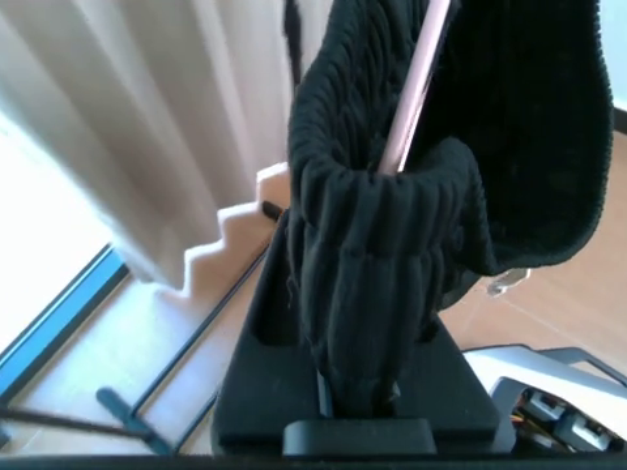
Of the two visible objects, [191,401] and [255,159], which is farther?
[255,159]

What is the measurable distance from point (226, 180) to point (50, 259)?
0.57 metres

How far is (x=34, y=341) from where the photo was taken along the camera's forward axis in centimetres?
121.3

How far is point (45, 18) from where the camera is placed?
23.59 inches

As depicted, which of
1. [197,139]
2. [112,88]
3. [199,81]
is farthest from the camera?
[197,139]

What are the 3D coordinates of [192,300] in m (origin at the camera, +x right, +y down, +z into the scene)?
(-0.375, 0.205, 1.311)

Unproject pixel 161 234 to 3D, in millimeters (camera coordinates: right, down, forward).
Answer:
(-409, -2, 1129)

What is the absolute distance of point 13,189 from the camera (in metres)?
1.01

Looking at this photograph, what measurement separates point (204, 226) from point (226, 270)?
0.17 meters

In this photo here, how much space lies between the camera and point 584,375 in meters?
0.95

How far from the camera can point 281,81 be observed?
1.19 m

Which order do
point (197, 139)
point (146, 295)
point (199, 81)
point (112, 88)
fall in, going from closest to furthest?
point (112, 88), point (199, 81), point (197, 139), point (146, 295)

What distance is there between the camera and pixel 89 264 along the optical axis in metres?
1.33

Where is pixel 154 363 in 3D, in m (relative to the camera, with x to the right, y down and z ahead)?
(-0.465, 0.377, 1.227)

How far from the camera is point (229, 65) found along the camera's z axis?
1.08 metres

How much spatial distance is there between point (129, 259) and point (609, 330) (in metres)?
1.33

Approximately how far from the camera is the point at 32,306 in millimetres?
1240

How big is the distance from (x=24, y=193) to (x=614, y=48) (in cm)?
179.6

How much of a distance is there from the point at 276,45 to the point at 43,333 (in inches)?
41.63

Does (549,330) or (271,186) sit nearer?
(549,330)

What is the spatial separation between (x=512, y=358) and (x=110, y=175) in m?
0.96

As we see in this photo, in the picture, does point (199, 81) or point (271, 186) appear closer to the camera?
point (199, 81)

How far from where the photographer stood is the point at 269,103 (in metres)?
1.25
